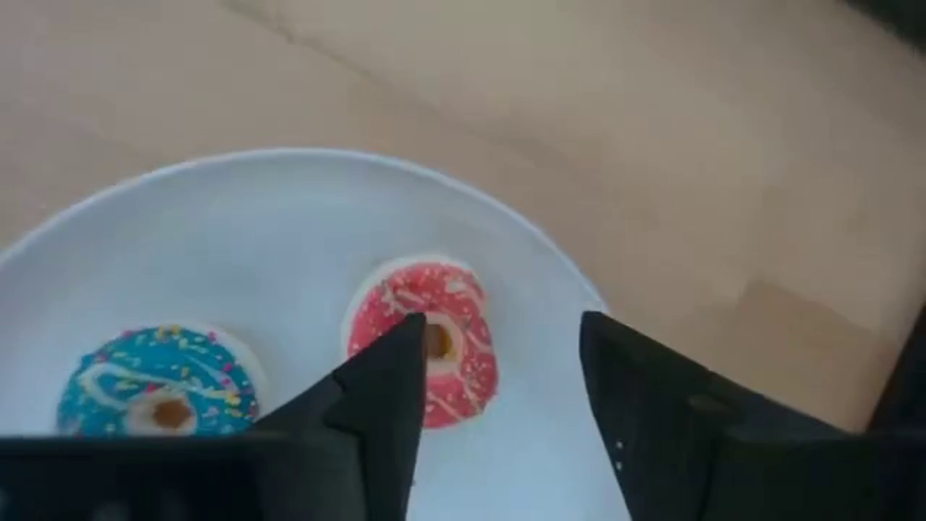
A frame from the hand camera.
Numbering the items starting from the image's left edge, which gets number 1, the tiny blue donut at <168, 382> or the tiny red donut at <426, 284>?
the tiny blue donut
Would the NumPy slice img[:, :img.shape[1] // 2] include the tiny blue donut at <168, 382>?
yes
